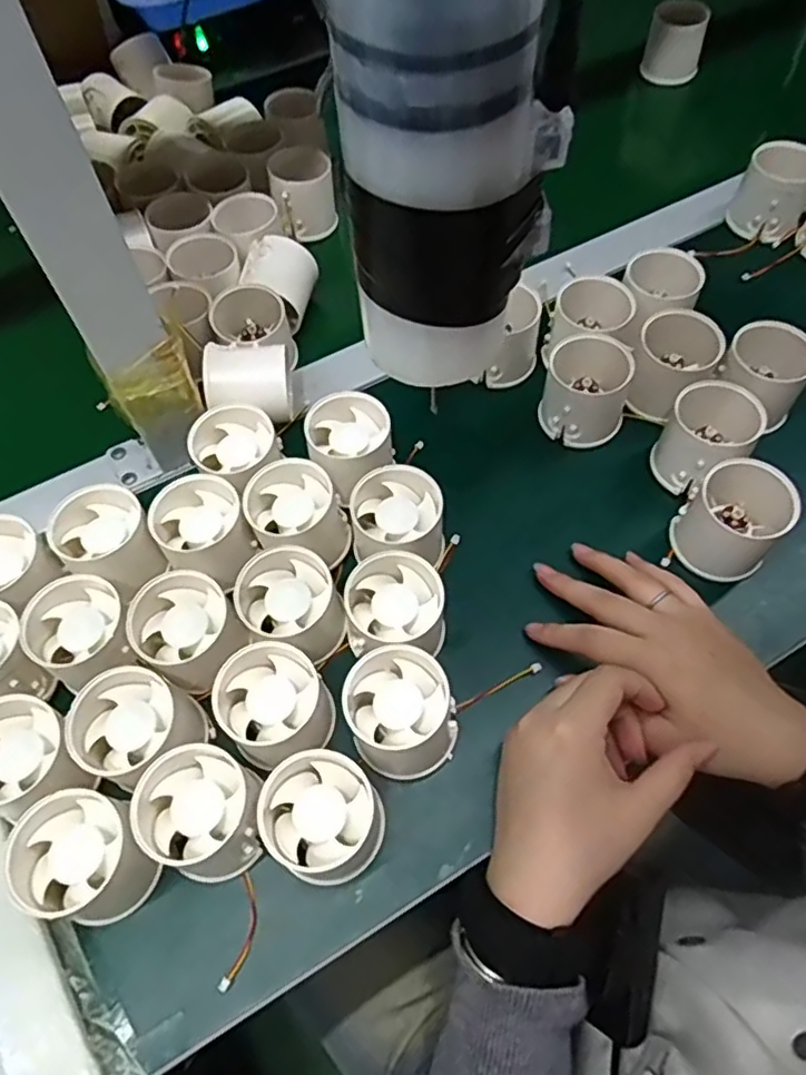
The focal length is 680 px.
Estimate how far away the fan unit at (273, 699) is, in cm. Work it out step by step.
Edge pixels: (241, 648), (298, 753)
True span ≈ 6.0 cm
Apparent span = sqrt((298 - 241)^2 + (753 - 648)^2) = 119 px
Depth = focal length * true span / apparent span = 680 * 6.0 / 119 = 34.3 cm
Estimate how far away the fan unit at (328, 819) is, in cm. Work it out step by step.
Edge pixels: (321, 749), (321, 886)
True span ≈ 6.6 cm
Apparent span = 886 - 749 = 137 px
Depth = focal length * true span / apparent span = 680 * 6.6 / 137 = 32.8 cm
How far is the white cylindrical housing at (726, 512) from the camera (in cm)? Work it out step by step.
Edge pixels: (778, 469), (687, 570)
True span ≈ 8.0 cm
Apparent span = sqrt((778 - 687)^2 + (570 - 469)^2) = 136 px
Depth = focal length * true span / apparent span = 680 * 8.0 / 136 = 40.0 cm
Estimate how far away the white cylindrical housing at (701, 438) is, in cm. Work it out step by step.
Edge pixels: (650, 469), (762, 404)
True span ≈ 8.1 cm
Apparent span = sqrt((762 - 650)^2 + (469 - 404)^2) = 129 px
Depth = focal length * true span / apparent span = 680 * 8.1 / 129 = 42.7 cm
